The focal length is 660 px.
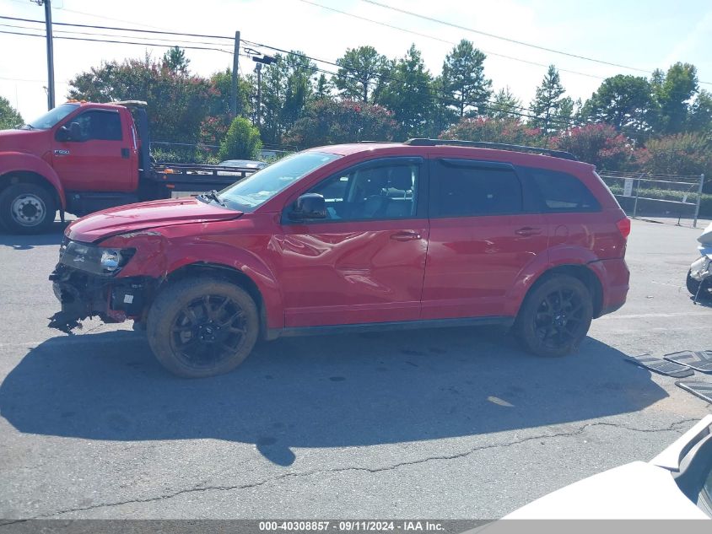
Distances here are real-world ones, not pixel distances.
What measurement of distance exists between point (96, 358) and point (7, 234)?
7435 millimetres

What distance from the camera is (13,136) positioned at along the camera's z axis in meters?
11.2

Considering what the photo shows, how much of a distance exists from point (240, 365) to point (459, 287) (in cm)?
204

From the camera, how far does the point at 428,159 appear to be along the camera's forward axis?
19.4 feet

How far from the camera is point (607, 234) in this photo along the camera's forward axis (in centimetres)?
650

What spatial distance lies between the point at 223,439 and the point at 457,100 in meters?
67.9

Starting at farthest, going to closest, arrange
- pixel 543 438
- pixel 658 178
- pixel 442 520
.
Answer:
pixel 658 178
pixel 543 438
pixel 442 520

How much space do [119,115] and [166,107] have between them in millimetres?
23712

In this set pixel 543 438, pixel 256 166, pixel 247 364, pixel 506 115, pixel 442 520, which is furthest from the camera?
pixel 506 115

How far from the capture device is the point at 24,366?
5213 mm

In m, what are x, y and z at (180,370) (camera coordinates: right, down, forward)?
(-1.35, 0.80, 5.09)

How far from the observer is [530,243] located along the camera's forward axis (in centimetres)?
614

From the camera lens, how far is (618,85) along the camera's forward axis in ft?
225

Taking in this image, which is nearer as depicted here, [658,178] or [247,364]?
[247,364]

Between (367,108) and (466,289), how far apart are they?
119 ft

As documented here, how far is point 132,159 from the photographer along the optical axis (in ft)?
39.7

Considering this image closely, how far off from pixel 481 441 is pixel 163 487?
2.09 m

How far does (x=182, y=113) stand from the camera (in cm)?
3459

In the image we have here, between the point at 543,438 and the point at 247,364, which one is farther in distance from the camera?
the point at 247,364

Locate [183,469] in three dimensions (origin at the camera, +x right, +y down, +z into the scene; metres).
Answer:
(-1.00, 1.17, 3.82)

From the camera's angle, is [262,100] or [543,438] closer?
[543,438]

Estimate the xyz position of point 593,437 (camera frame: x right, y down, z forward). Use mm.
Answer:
(1676, 1202, 4669)

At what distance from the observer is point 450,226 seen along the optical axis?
5.82 m
